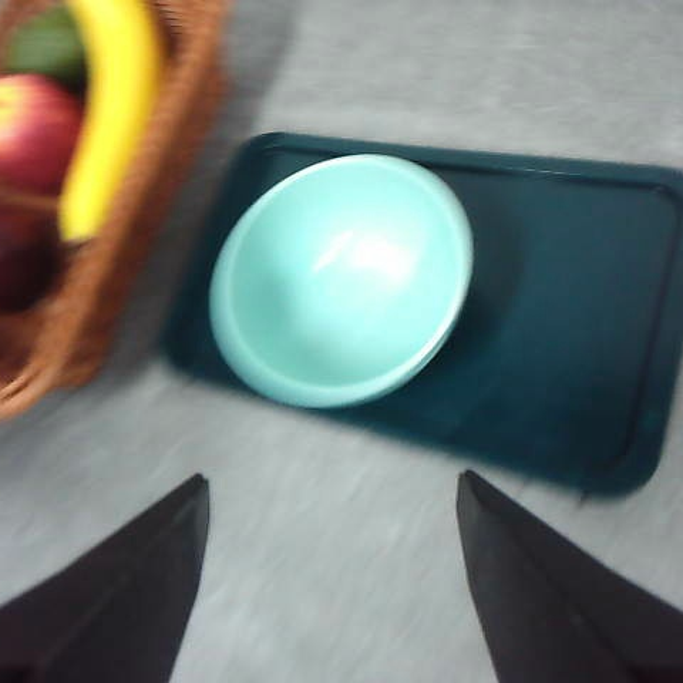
**Can you work out the 3D position of the banana relative to the camera? Please use x forward, y left, z up and give the numbers in centimetres.**
(38.1, 13.1, 13.4)

